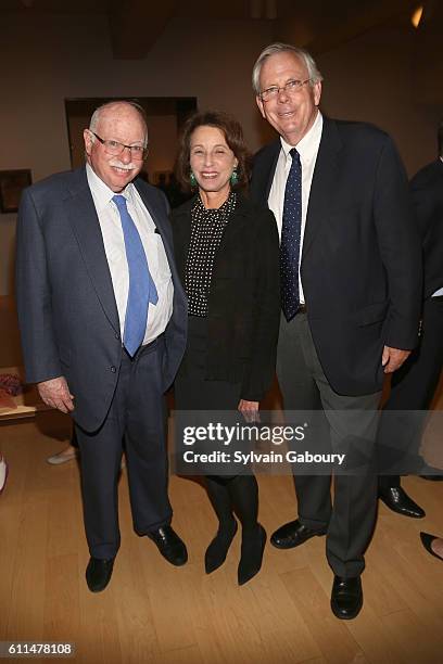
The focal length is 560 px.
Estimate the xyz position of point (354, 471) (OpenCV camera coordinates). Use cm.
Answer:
(52, 54, 216)

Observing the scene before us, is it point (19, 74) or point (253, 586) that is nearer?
point (253, 586)

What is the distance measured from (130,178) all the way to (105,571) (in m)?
1.66

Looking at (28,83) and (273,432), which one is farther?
(28,83)

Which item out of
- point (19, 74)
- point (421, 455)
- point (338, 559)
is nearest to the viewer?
point (338, 559)

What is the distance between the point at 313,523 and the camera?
8.64 ft

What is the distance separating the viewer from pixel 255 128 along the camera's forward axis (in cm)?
818

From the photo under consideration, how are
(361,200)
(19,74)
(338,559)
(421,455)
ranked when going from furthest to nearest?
(19,74)
(421,455)
(338,559)
(361,200)

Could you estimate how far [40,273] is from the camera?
1959mm

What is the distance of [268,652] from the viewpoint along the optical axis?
2.04 m

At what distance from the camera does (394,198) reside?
6.20ft

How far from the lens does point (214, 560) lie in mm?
2473

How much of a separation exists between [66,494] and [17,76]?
6.27m

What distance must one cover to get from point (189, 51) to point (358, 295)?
6845 mm

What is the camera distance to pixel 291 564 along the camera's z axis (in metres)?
2.50

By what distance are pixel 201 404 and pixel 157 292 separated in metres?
0.48

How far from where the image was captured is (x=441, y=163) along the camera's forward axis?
2.62 meters

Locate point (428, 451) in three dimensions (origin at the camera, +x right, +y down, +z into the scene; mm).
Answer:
(1257, 729, 3375)

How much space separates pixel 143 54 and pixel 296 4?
2084mm

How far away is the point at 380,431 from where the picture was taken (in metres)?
3.18

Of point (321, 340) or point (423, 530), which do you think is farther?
point (423, 530)

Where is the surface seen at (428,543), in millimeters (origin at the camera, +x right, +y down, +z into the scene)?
(949, 969, 2547)

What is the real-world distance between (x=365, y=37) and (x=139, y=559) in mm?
8119
